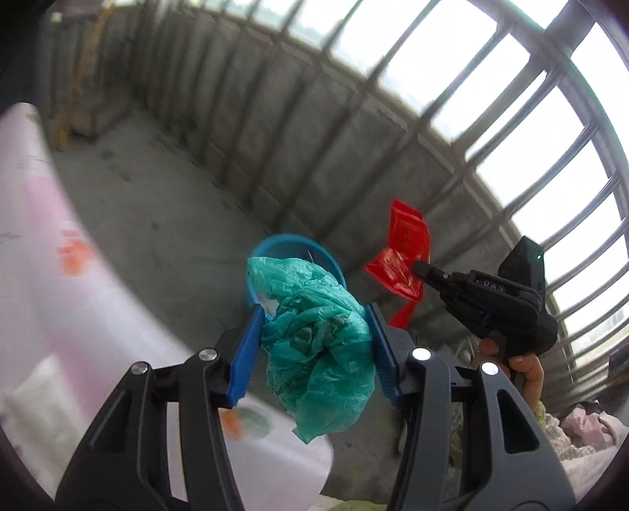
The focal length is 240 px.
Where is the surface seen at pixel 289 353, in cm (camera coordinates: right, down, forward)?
(-1.1, 4.3, 9.6)

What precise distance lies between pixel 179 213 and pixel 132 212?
0.187 metres

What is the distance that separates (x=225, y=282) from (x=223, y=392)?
740mm

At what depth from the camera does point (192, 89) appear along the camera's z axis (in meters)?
0.780

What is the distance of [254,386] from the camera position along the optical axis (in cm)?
61.3

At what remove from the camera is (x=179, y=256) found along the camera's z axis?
710 millimetres

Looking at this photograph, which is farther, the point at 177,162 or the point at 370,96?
the point at 177,162

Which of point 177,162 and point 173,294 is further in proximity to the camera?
point 177,162

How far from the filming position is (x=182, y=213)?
2.584 feet

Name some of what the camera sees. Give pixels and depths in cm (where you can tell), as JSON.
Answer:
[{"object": "pink patterned table", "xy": [43, 276]}, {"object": "crumpled teal plastic bag", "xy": [319, 354], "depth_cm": 9.6}]

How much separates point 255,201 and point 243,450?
0.915 m

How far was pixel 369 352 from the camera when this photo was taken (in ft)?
0.311

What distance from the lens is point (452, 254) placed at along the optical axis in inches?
28.80

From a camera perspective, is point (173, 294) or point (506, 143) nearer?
point (506, 143)

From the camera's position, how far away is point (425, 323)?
93.1cm

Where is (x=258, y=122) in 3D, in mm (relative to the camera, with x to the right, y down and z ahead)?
(-208, -466, 772)

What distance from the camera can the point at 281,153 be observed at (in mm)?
813

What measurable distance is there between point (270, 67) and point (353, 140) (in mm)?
377
